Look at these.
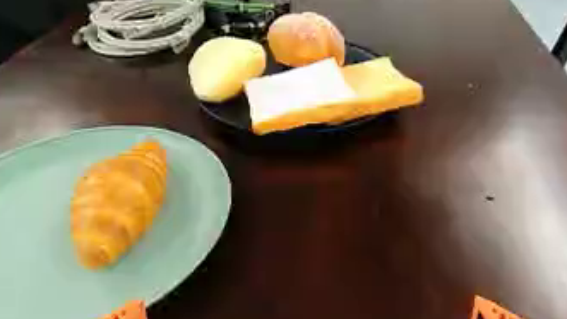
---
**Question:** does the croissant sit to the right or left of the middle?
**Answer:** left

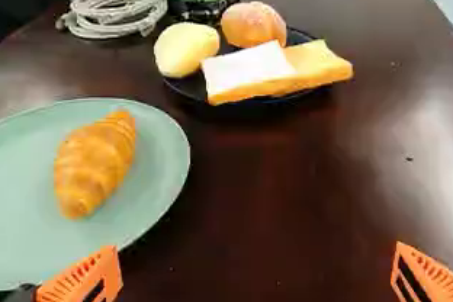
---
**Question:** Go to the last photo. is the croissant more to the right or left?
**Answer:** left

